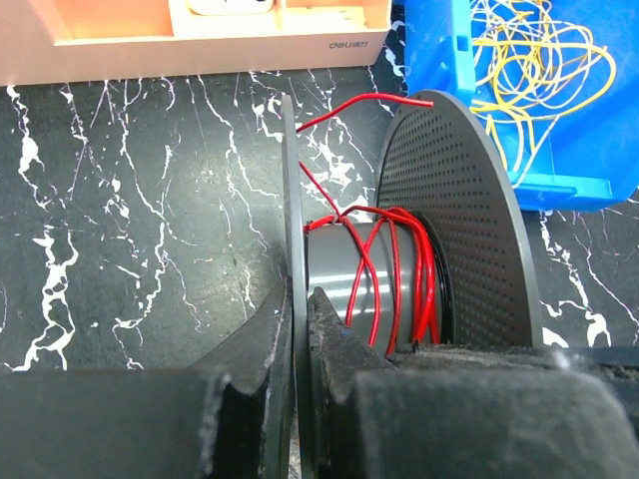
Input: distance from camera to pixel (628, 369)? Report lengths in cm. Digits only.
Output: 9.0
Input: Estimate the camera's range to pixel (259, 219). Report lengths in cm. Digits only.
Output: 32.3
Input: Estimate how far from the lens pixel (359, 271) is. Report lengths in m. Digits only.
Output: 0.172
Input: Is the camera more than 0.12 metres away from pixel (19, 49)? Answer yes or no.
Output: Yes
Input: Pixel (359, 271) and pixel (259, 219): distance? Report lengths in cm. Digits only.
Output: 16.6
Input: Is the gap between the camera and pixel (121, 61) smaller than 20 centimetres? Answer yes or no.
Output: No
